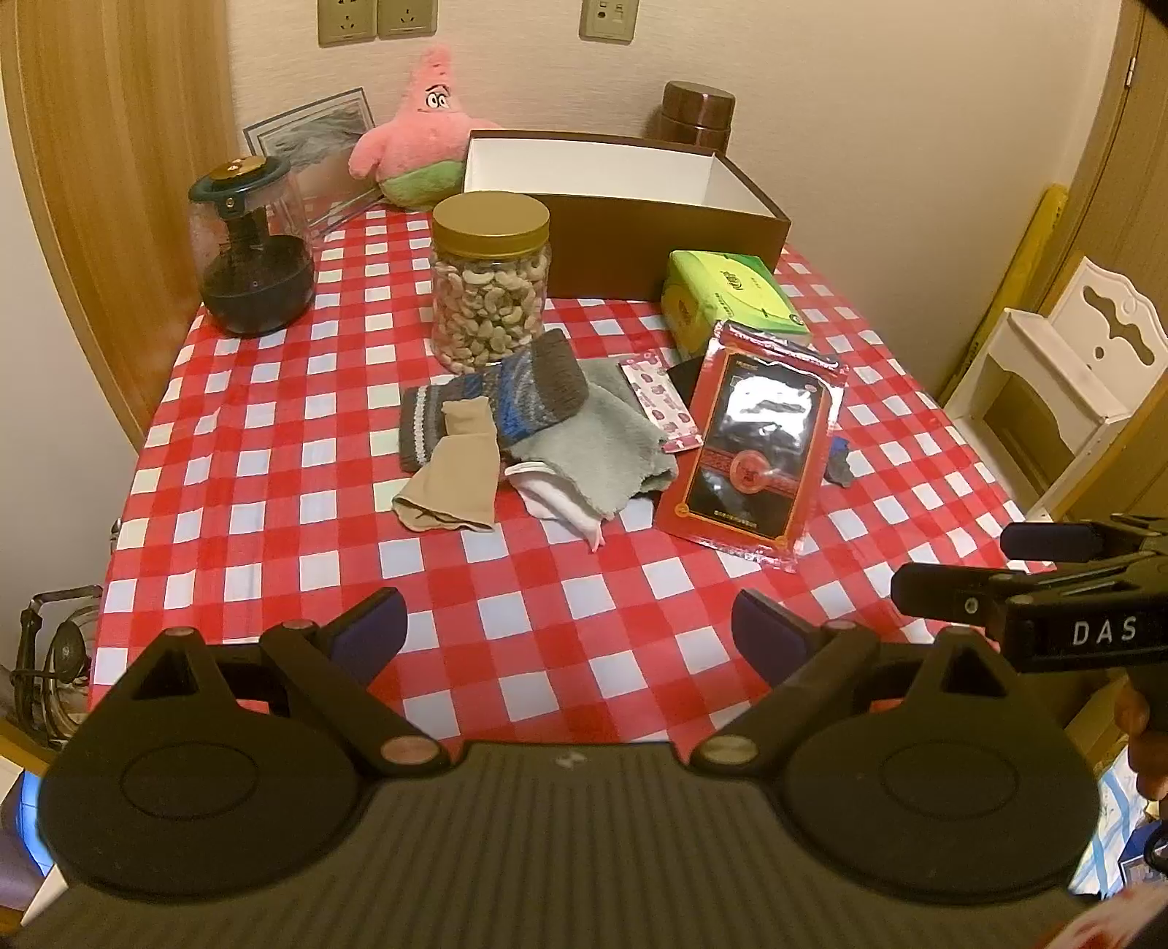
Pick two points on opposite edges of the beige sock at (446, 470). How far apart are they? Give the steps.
Physical span: about 8.6 cm
Opposite edges: (446, 402), (446, 528)
Span in the image = 528 - 402 = 126 px
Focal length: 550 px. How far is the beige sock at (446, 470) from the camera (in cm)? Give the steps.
Depth = focal length * physical span / span in the image = 550 * 8.6 / 126 = 37.5 cm
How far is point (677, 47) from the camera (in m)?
0.673
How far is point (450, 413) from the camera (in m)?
0.368
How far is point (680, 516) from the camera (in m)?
0.373
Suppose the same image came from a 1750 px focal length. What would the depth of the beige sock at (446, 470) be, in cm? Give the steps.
Depth = focal length * physical span / span in the image = 1750 * 8.6 / 126 = 119.4 cm
